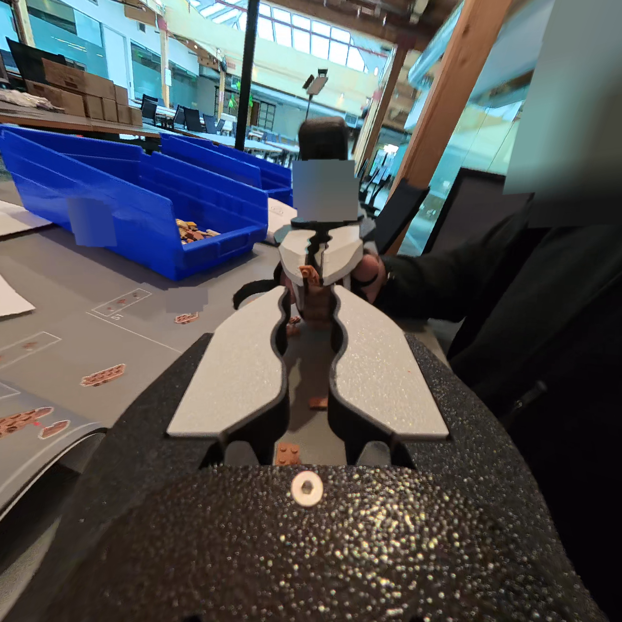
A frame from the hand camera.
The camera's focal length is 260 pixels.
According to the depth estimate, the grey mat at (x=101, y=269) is 31 centimeters from the camera.
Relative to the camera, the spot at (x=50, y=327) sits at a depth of 22 centimeters.
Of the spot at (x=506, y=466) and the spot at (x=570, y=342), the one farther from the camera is the spot at (x=570, y=342).
